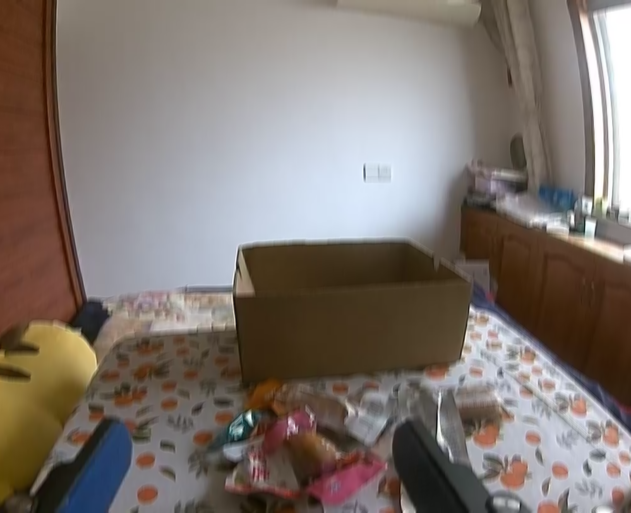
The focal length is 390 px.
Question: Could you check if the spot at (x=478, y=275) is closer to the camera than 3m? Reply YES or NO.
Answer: YES.

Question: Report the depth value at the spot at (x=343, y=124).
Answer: 2.19m or so.

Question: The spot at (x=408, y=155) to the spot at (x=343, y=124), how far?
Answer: Approximately 0.44m.

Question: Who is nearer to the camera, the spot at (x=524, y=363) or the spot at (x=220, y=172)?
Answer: Should be the spot at (x=524, y=363).

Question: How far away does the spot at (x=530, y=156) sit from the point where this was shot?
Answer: Roughly 2.02m.

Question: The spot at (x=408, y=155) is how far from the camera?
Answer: That's 2.30m.

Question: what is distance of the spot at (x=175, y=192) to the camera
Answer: I'd say 2.11m.

